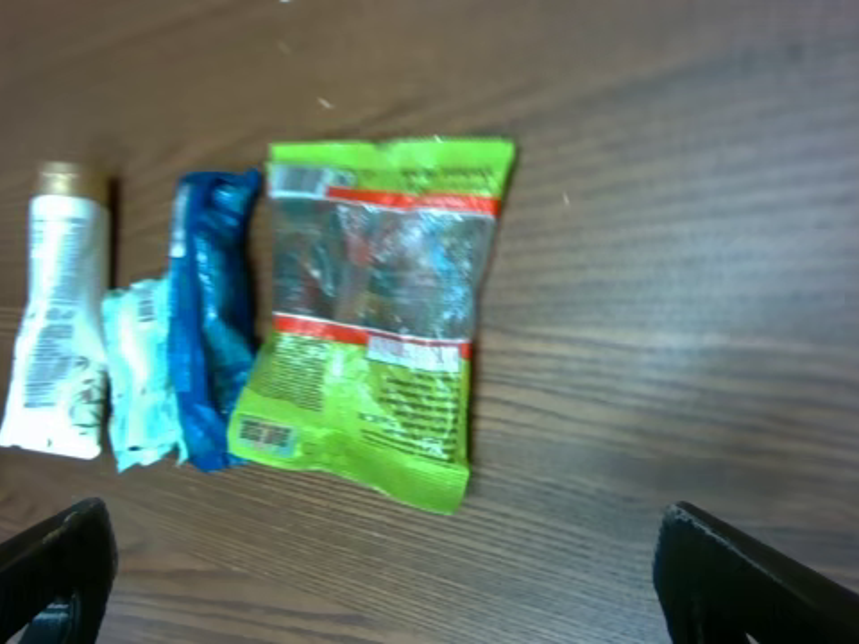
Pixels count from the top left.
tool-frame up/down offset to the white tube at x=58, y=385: 14.2 centimeters down
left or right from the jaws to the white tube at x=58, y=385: Left
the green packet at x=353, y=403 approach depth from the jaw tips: 17.6 centimeters
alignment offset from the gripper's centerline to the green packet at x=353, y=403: 1.5 centimeters to the left, 8.8 centimeters down
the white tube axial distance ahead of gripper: 28.0 centimeters
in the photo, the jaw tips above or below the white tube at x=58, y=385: Below
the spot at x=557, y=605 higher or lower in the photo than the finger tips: Lower
